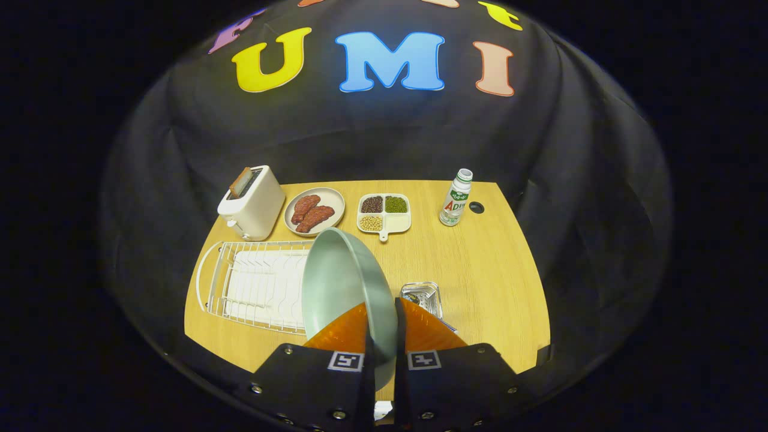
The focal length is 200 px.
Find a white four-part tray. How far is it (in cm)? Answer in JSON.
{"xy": [396, 224], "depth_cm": 56.0}
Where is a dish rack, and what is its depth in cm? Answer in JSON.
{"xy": [254, 287], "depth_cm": 40.4}
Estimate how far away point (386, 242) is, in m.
0.536
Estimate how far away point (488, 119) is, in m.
0.580
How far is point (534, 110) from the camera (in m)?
0.488
